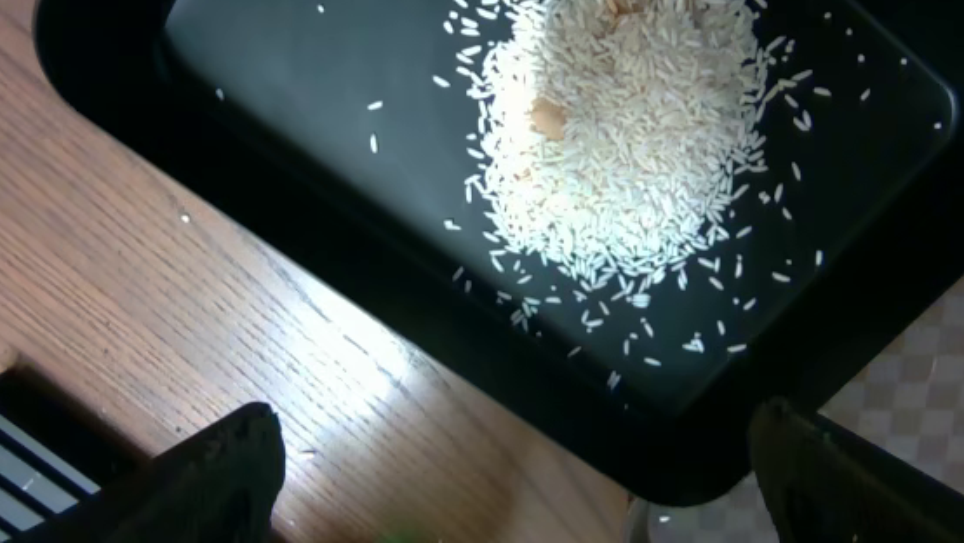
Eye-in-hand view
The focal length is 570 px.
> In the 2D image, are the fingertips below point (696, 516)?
No.
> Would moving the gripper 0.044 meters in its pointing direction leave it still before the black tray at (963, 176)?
yes
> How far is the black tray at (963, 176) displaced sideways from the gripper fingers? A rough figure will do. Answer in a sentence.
The lateral move that lines the hand up with the black tray at (963, 176) is 0.15 meters to the right.
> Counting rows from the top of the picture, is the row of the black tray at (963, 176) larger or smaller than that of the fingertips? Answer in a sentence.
The row number is smaller for the black tray at (963, 176).
